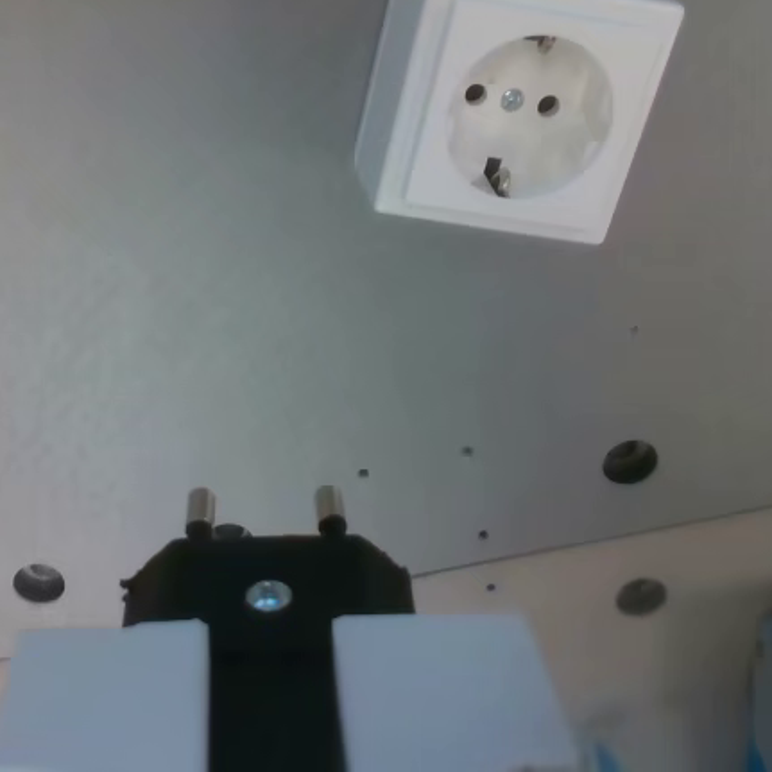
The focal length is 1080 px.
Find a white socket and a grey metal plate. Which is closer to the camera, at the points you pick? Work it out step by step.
White socket: at (520, 60), depth ≈ 27.2 cm
Grey metal plate: at (34, 262), depth ≈ 33.6 cm
Depths: 27.2 < 33.6
Closer: white socket
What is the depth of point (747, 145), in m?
0.32
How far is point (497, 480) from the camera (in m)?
0.38
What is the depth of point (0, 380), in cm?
35.6
